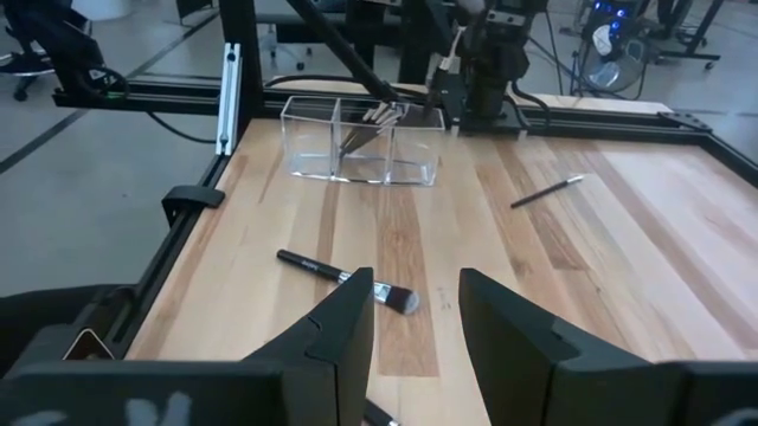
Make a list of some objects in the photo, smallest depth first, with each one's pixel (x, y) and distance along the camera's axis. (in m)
black makeup brush: [404, 301]; 0.321 m
clear acrylic organizer: [314, 129]; 0.437 m
office chair: [31, 63]; 2.375 m

